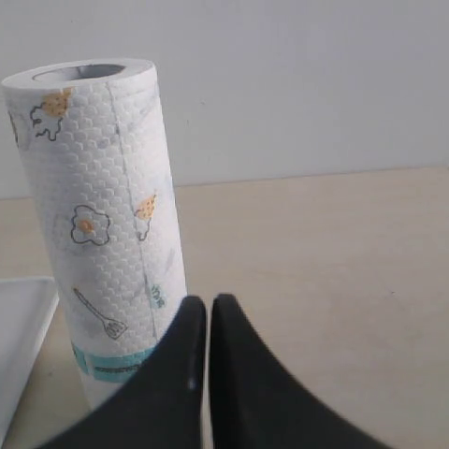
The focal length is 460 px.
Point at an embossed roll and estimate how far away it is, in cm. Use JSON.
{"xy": [87, 121], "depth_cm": 22.2}
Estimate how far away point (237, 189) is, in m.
0.688
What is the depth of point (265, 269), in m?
0.495
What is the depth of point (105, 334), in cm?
27.7
